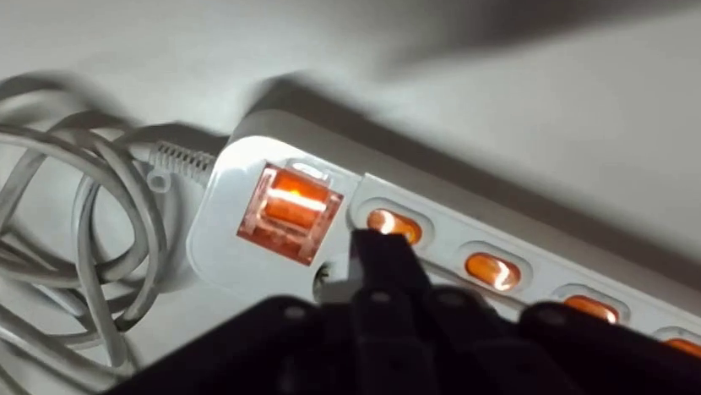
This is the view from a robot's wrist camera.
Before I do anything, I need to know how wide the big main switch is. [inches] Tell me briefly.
roughly 1.3 in

